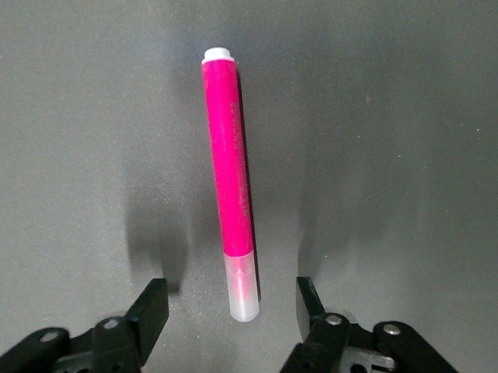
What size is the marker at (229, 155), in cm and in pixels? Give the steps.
Actual size ≈ 13.6 cm
Opposite edges: (217, 47), (248, 320)
Size in the image = √((248 - 217)² + (320 - 47)²) = 275 px
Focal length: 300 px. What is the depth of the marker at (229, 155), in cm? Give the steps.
Depth = focal length · actual size / size in the image = 300 · 13.6 / 275 = 14.8 cm
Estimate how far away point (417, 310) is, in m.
0.174
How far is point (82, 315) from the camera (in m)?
0.166
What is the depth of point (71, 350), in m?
0.105
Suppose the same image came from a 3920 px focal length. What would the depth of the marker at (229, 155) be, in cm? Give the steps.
Depth = focal length · actual size / size in the image = 3920 · 13.6 / 275 = 193.9 cm
